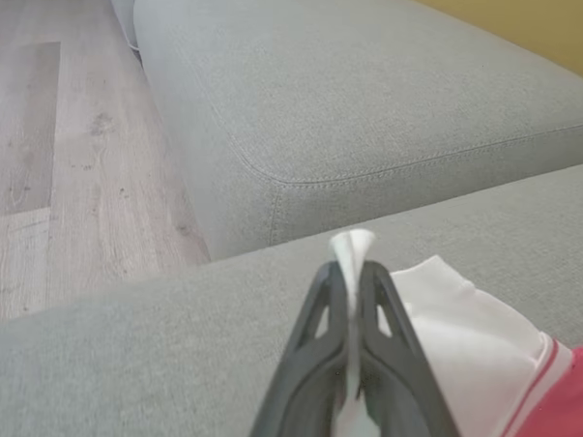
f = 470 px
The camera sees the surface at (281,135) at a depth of 52.0 cm.
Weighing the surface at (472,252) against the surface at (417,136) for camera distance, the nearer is the surface at (472,252).
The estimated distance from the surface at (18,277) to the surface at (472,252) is 82.7 cm.
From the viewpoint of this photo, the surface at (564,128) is 55.0 cm away.
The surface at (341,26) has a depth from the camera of 76.0 cm.
